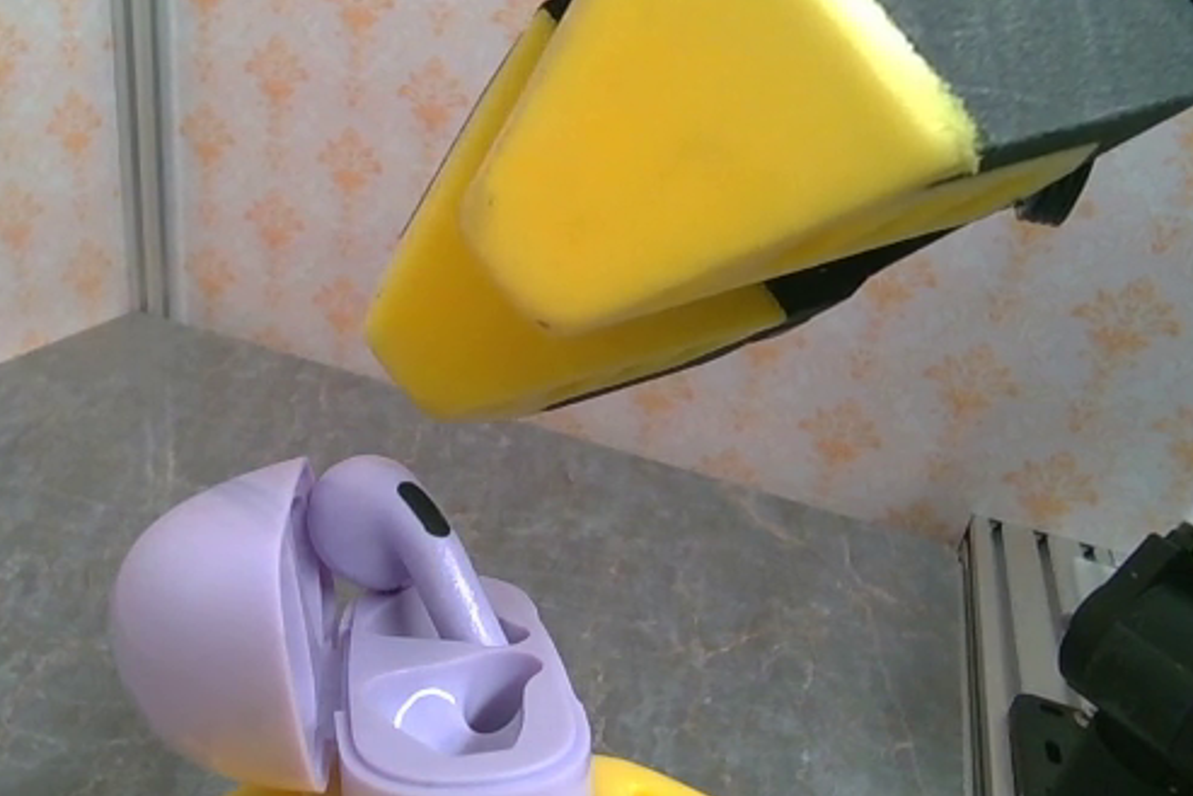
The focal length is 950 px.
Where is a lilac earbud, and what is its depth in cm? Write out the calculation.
Location: (381, 533)
Edge pixels: (329, 469), (462, 639)
Span in pixels = sqrt((462 - 329)^2 + (639 - 469)^2) = 216 px
True span: about 2.0 cm
Depth = focal length * true span / span in pixels = 950 * 2.0 / 216 = 8.8 cm
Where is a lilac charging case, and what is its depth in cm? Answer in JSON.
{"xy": [460, 741], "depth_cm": 7.6}
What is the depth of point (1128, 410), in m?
0.618
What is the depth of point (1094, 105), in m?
0.079
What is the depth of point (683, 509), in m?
0.651
